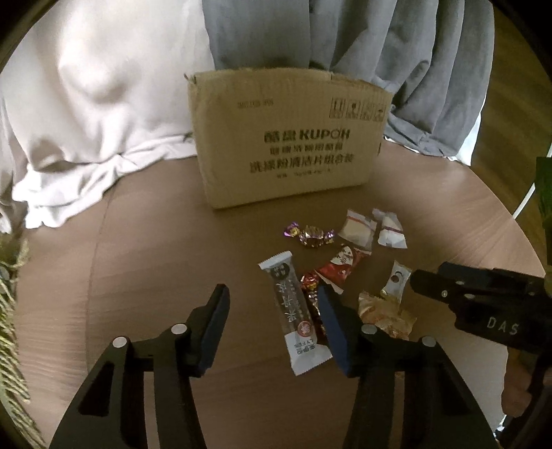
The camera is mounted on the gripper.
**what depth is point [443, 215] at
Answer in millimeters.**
It's about 272 millimeters away.

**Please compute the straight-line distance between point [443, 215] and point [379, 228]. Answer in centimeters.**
~16.0 centimeters

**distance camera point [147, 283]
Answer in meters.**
Roughly 0.187 meters.

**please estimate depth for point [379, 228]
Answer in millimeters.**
It's about 239 millimeters away.

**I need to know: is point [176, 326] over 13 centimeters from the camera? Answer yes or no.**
No.

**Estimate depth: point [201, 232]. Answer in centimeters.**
Somewhere near 23.1 centimeters.

